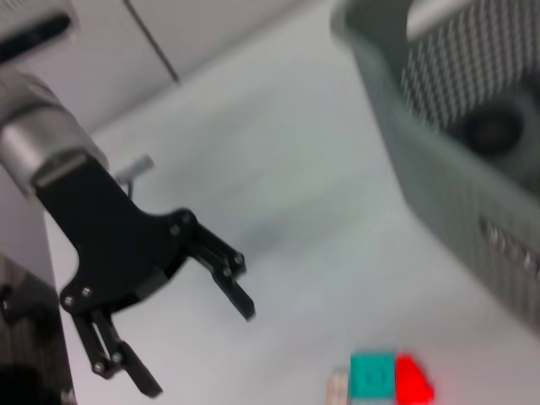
Operator: If I'm looking through this camera, how far away is the spot at (x=340, y=114), in cm? Roughly is fine. Write numbers in words.
Robot: fifty-two centimetres
Operator: Depth to the spot at (x=36, y=355), please. Give it in cm. Roughly is fine. Write numbers in words.
Robot: one hundred forty-three centimetres
Operator: how much further back is the spot at (x=146, y=50) compared to the spot at (x=461, y=288)
Give it in cm. Roughly is fine. Write numbers in words.
Robot: thirty-two centimetres
Operator: depth from camera for the spot at (x=203, y=180)
Give it in cm. Roughly is fine. Write numbers in words.
Robot: fifty-three centimetres
